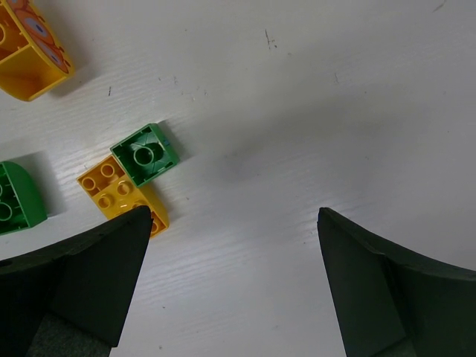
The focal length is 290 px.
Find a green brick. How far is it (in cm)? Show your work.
Location: (146, 155)
Edge pixels: (123, 168), (167, 140)
Size in pixels = √((167 - 123)² + (168 - 140)²) = 52 px
True size ≈ 3.4 cm
Depth = focal length × true size / size in pixels = 290 × 3.4 / 52 = 19.0 cm
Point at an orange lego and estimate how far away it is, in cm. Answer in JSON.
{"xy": [106, 182], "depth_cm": 20.1}
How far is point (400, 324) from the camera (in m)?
0.070
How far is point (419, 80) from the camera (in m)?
0.210
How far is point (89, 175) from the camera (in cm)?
19.7
